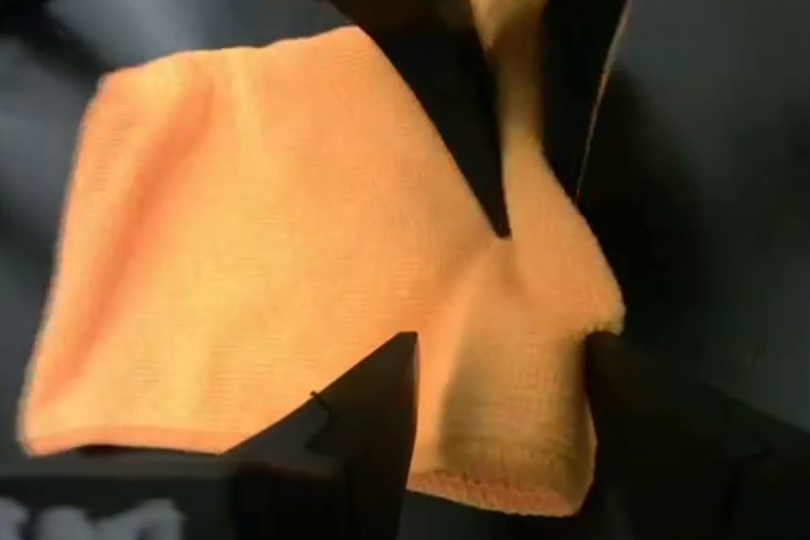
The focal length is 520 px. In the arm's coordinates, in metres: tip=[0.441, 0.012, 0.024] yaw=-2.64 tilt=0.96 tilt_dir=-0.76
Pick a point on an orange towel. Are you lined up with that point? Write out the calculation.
Orange towel: at (531, 373)
Where the gripper would land, going straight down: (516, 367)
Offset right in the image ≈ 0.004 m
Offset up in the image ≈ -0.002 m
Image right, in the arm's axes = (cos(yaw), sin(yaw)) = (cos(-2.64), sin(-2.64)) = (-0.877, -0.481)
Image up, in the arm's axes = (-sin(yaw), cos(yaw)) = (0.481, -0.877)
Move = offset right × image right + offset up × image up = 0.004 × (-0.877, -0.481) + (-0.002) × (0.481, -0.877) = (-0.004, 0.000) m
New position = tip + move = (0.441, 0.012) + (-0.004, 0.000) = (0.437, 0.012) m
Length of the move = √((-0.004)² + 0.000²) = 0.004 m
Lined up (within 0.02 m)? 0.004 < 0.02, so yes
